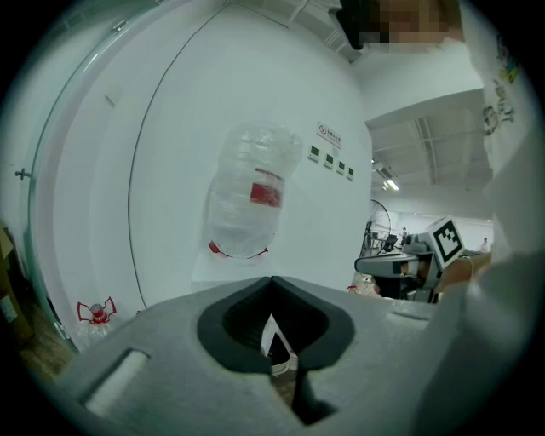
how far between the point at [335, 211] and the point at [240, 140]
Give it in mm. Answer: The point at [240, 140] lies at a distance from the point at [335, 211] of about 773 millimeters.
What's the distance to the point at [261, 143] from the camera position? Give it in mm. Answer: Along the camera's viewing axis, the point at [261, 143] is 348 millimeters out.
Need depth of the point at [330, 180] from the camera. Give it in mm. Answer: From the viewpoint of this photo, the point at [330, 180] is 824 millimeters away.
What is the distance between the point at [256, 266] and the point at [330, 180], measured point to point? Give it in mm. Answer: The real-world distance between the point at [256, 266] and the point at [330, 180] is approximately 735 millimeters.
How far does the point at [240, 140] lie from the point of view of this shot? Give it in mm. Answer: The z-distance from the camera to the point at [240, 140] is 347 millimeters.
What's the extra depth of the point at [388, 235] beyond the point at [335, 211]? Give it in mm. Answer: The distance from the camera to the point at [388, 235] minus the distance to the point at [335, 211] comes out to 3394 millimeters.
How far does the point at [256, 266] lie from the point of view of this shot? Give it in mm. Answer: The range from the camera to the point at [256, 266] is 423 millimeters.
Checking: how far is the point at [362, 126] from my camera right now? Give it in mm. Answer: Looking through the camera, the point at [362, 126] is about 998 millimeters away.
